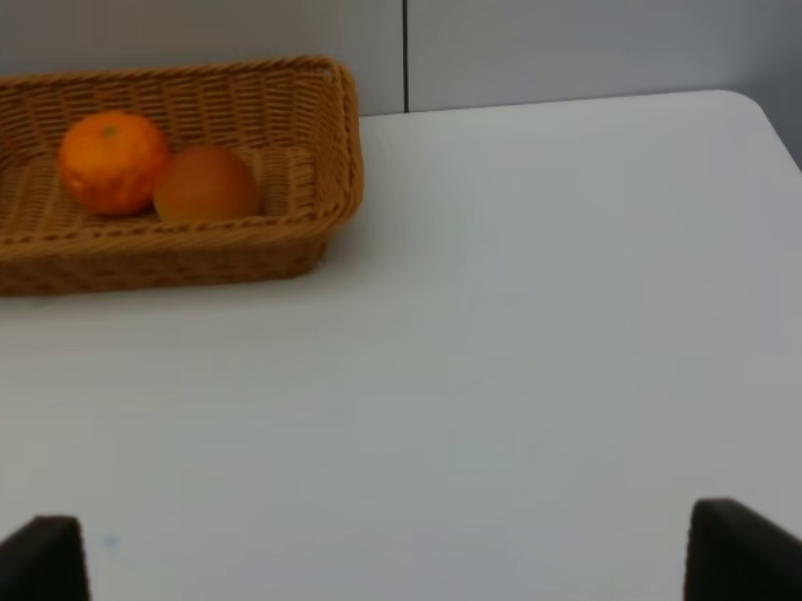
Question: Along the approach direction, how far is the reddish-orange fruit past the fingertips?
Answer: 0.43 m.

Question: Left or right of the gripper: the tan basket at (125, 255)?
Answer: Left.

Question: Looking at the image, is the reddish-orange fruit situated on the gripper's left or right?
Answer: Left.

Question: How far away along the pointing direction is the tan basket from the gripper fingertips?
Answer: 0.39 m.

